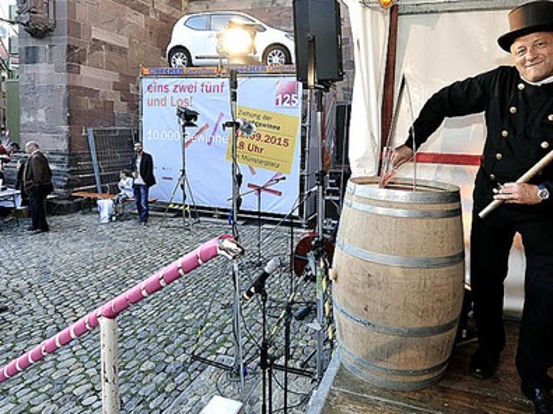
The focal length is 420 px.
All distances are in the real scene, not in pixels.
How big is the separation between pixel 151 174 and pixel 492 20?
7.04 m

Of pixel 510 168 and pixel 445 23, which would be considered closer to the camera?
pixel 510 168

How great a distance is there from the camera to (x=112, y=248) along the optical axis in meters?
6.67

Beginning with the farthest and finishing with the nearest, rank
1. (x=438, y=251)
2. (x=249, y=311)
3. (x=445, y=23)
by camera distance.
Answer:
1. (x=249, y=311)
2. (x=445, y=23)
3. (x=438, y=251)

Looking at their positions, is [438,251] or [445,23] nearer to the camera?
[438,251]

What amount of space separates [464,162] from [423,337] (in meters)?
1.62

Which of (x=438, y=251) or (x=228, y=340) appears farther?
(x=228, y=340)

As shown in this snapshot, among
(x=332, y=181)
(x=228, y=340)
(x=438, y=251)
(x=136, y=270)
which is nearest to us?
(x=438, y=251)

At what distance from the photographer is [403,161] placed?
2.41 metres

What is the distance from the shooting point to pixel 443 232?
183 cm

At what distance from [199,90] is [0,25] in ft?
116

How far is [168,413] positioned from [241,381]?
552 millimetres

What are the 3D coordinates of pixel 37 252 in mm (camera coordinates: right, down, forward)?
(-3497, 654, 6526)

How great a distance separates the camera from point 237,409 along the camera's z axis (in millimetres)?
2443

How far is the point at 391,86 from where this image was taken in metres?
3.12

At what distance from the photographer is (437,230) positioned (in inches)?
71.7

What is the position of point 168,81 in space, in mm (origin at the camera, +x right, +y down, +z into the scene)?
(-2285, -2701, 9086)

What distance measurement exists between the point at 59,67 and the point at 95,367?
26.4 ft

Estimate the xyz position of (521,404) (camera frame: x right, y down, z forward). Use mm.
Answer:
(1160, 932, 1959)

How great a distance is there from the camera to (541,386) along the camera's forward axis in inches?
74.2

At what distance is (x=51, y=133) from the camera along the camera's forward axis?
959cm

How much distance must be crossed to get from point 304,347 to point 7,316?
292cm

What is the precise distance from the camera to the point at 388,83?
312cm
